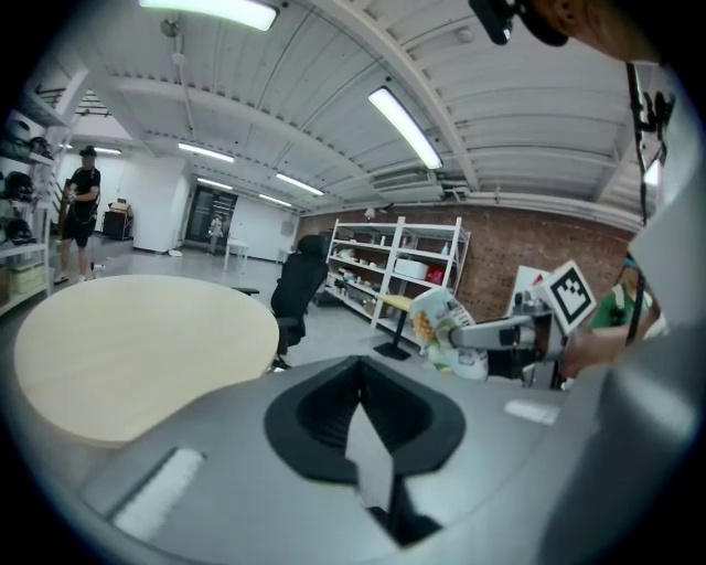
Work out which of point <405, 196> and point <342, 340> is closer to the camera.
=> point <342, 340>
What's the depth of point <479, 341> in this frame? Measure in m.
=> 0.15
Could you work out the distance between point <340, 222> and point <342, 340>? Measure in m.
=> 3.65
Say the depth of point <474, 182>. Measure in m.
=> 1.91
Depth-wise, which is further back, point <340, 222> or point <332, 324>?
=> point <340, 222>
